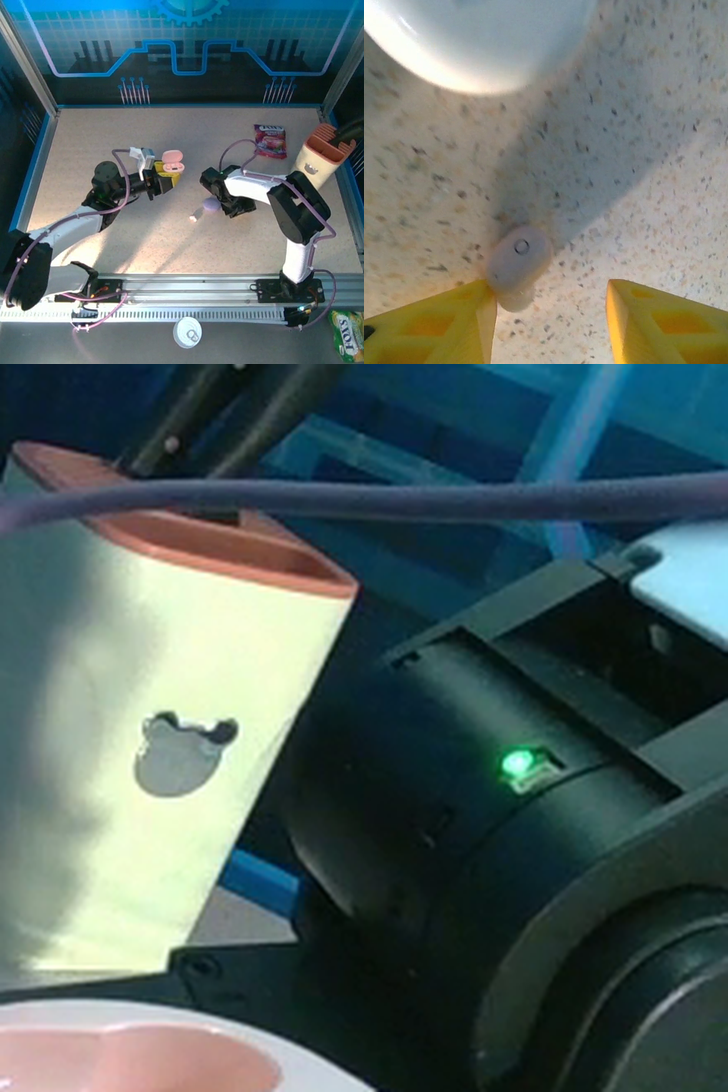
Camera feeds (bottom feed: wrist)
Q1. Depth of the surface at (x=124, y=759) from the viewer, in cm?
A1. 52.5 centimetres

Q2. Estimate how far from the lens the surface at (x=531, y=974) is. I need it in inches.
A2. 7.2 inches

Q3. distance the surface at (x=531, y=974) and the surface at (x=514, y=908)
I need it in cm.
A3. 1.0 centimetres

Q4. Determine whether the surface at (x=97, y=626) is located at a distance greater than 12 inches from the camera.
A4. yes

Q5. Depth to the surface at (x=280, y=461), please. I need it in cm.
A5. 72.8 centimetres

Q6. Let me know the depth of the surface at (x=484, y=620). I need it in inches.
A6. 9.0 inches

